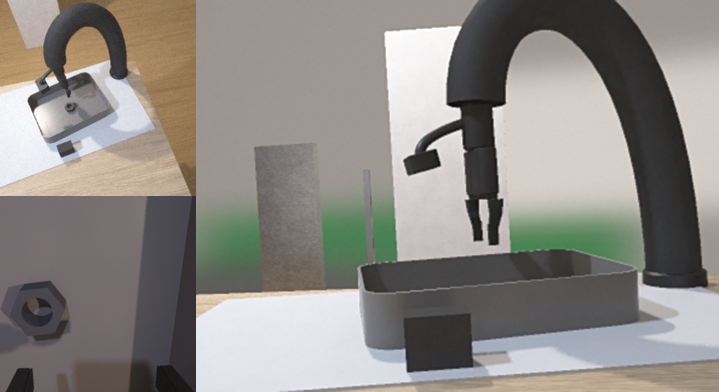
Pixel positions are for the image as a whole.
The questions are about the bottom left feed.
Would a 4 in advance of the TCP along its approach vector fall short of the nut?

nope

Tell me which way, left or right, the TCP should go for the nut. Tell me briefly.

Left.

